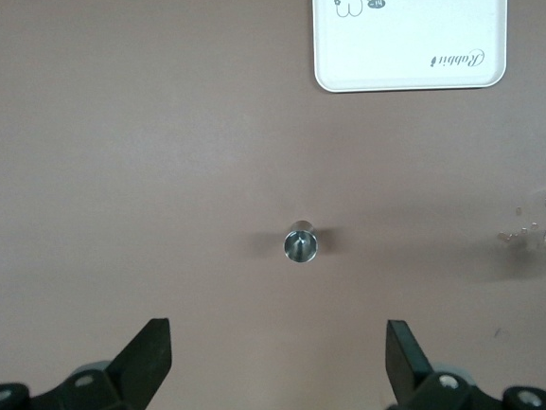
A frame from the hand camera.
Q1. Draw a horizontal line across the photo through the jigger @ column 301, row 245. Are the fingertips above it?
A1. No.

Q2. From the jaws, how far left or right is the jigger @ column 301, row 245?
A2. Right by 10 mm.

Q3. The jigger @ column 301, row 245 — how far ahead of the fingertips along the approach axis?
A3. 354 mm.

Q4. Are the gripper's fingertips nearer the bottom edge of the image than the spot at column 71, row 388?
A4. No.

